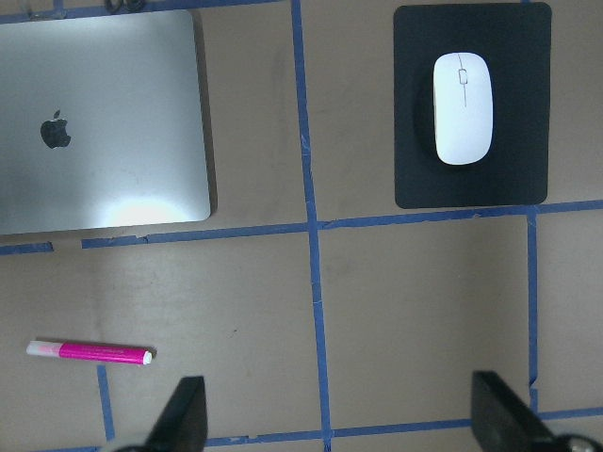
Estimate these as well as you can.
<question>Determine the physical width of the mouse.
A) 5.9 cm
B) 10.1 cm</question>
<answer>A</answer>
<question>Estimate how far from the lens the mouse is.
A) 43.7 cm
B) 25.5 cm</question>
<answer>A</answer>
